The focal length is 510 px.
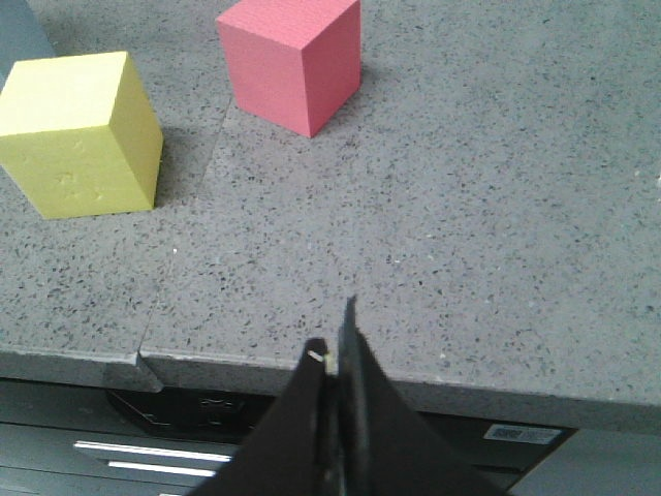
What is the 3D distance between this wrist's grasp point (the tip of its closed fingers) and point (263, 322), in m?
0.129

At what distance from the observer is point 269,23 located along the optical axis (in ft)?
0.928

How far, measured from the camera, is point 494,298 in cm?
24.3

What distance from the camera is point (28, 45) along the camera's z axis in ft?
1.182

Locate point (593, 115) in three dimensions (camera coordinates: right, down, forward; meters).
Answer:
(0.164, -0.074, 0.316)

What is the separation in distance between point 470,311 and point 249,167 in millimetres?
151

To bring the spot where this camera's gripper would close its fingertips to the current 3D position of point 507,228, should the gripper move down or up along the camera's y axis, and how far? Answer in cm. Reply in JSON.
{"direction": "up", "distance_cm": 3.6}

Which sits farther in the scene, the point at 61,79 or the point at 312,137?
the point at 312,137

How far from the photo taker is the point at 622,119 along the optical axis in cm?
31.2

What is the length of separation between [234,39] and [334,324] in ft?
0.559

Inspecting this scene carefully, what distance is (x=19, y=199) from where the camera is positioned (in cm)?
29.5

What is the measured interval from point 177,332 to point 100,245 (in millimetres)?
72

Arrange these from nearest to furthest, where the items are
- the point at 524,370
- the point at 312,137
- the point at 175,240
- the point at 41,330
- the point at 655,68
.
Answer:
the point at 524,370, the point at 41,330, the point at 175,240, the point at 312,137, the point at 655,68

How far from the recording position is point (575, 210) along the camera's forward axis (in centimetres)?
27.2

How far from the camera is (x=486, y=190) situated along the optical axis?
28.3cm

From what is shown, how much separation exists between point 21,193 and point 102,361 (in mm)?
128

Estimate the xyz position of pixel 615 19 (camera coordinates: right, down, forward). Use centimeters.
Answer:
(21.2, -16.0, 37.8)

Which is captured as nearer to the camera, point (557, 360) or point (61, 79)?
point (557, 360)

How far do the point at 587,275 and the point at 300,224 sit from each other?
0.145 metres

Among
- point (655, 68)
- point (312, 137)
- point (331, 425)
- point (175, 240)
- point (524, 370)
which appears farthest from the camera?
point (655, 68)

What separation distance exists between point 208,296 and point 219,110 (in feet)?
0.465

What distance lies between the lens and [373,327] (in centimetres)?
23.6

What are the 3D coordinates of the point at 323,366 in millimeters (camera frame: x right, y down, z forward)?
(-1, 25, 97)

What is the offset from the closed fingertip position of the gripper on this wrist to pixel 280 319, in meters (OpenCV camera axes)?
(-0.025, 0.008, 0.124)

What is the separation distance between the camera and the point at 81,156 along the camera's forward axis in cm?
25.0

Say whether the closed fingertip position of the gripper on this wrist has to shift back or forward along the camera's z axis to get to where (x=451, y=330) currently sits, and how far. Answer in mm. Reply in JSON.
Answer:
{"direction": "forward", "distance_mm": 117}

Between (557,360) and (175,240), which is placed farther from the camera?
(175,240)
